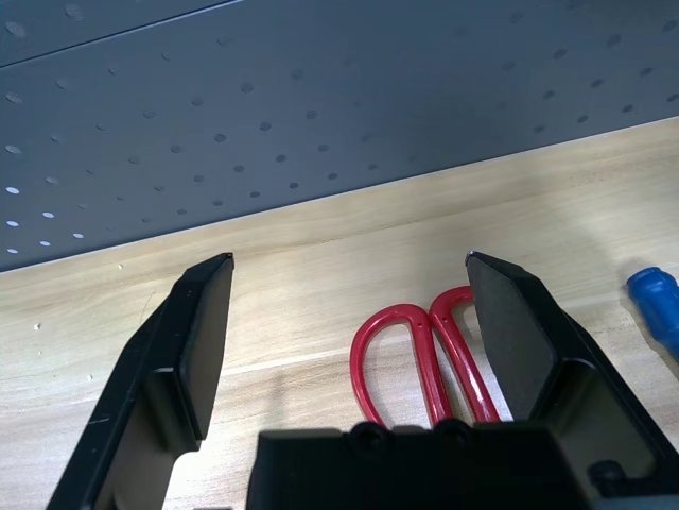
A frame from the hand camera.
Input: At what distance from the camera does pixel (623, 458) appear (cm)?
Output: Roughly 7.2 centimetres.
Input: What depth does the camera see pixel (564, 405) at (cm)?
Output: Close to 8.7 centimetres.
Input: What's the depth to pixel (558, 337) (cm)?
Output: Maybe 8.7 centimetres.
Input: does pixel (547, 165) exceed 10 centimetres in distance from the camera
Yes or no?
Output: Yes
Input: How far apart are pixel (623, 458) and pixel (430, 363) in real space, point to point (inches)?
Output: About 4.5 inches.
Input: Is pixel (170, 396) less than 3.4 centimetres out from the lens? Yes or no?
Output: No
